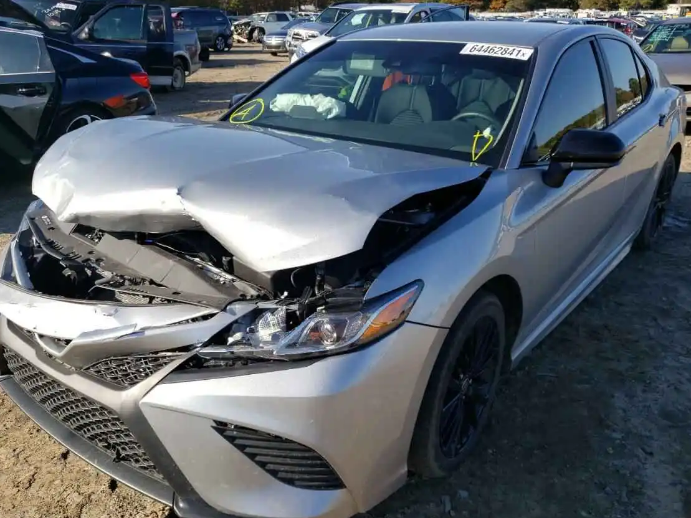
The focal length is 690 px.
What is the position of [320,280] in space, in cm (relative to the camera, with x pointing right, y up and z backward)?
(-8, -7, -226)

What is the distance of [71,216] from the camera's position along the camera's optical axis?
250 cm

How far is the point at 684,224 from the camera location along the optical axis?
237 inches

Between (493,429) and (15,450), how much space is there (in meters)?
2.04

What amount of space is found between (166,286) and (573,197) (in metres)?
1.93

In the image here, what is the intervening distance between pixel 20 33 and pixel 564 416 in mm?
5943

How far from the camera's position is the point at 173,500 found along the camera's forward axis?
6.80ft

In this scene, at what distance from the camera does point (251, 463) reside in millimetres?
2012

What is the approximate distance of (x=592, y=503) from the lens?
265 centimetres

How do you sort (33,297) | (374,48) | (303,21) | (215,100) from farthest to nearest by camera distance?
(303,21)
(215,100)
(374,48)
(33,297)

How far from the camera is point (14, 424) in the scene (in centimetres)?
300

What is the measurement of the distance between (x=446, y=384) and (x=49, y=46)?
232 inches

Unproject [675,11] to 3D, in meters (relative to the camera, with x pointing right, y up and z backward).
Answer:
(28.11, 21.08, -59.59)

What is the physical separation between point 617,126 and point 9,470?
11.6 feet

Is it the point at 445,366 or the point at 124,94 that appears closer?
the point at 445,366

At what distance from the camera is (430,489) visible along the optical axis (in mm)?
2690

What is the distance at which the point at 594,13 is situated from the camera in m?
46.6

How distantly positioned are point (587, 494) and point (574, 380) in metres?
0.88

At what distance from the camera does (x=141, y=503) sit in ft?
8.41

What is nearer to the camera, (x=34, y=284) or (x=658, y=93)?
(x=34, y=284)

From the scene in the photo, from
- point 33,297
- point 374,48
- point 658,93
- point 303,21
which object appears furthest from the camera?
point 303,21

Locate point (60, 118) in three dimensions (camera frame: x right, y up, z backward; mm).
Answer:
(-2723, 1343, -6578)

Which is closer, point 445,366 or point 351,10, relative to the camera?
point 445,366
